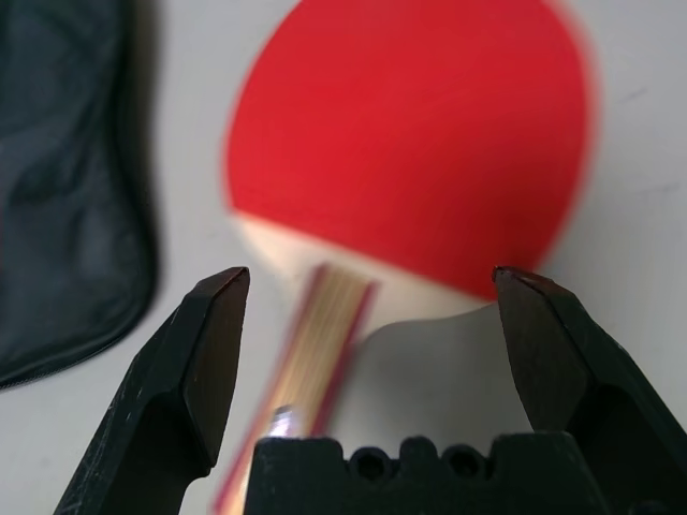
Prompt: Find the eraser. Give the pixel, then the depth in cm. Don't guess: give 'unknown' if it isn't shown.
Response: unknown

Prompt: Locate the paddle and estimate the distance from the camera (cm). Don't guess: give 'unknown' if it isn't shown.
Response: (409, 138), 16.7 centimeters

